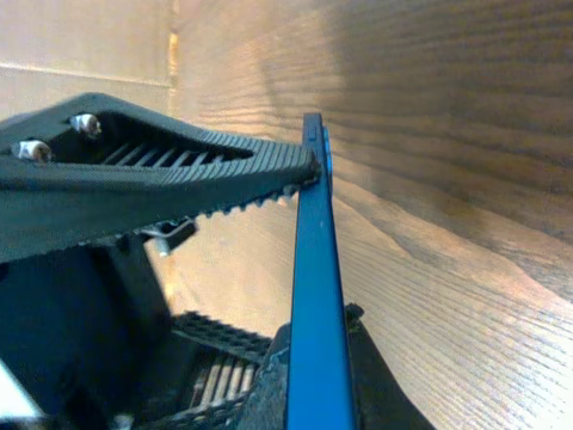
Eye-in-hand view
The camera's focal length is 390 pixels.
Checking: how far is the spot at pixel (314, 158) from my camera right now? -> 0.099 m
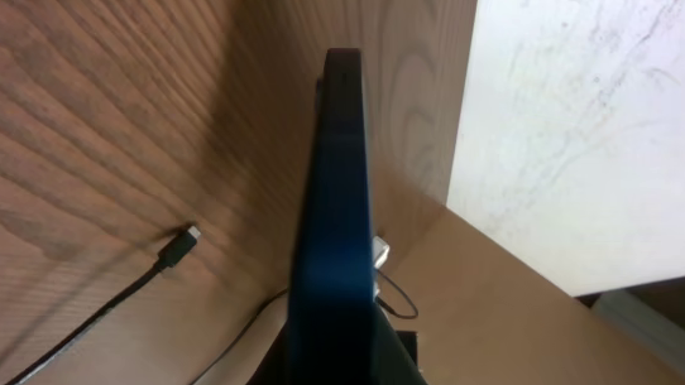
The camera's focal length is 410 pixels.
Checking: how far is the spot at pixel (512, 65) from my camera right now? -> 0.435 m
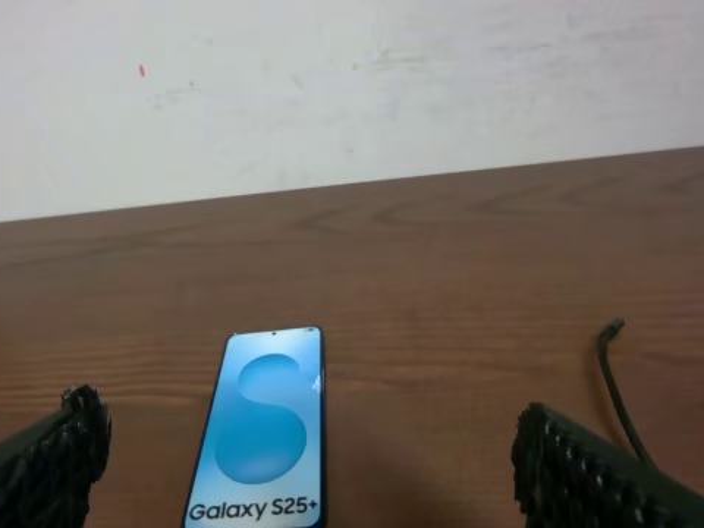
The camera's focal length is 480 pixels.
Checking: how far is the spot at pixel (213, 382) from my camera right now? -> 0.332 m
